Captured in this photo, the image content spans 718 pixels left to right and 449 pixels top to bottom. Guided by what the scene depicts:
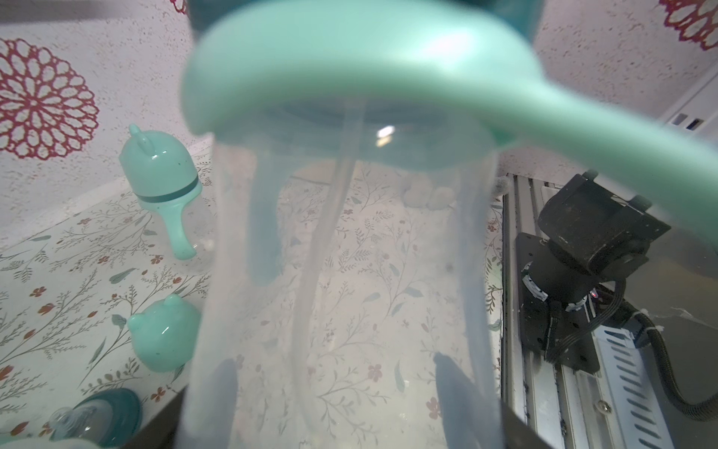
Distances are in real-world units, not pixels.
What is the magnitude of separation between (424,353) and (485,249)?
0.672ft

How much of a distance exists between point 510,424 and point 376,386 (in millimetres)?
227

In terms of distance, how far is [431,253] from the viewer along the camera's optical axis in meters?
0.366

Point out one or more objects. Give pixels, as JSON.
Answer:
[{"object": "clear baby bottle", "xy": [349, 271]}]

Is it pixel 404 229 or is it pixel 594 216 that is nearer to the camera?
pixel 594 216

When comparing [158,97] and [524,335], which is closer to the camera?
[524,335]

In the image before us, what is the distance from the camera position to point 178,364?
0.864 feet

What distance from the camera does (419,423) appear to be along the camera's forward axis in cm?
23.8

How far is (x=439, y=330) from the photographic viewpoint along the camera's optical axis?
11.93 inches

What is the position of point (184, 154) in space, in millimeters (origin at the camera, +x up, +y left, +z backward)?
(67, 167, -267)

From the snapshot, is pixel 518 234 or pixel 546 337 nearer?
pixel 546 337

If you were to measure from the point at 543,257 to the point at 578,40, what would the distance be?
0.365 m

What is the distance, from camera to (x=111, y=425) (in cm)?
21.8

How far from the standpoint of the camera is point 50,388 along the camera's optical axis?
258mm

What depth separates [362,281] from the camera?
338mm

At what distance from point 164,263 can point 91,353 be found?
0.411ft

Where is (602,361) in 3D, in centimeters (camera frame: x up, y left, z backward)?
(-14.3, -28.7, -27.5)

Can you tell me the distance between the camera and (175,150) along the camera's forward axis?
25.9cm
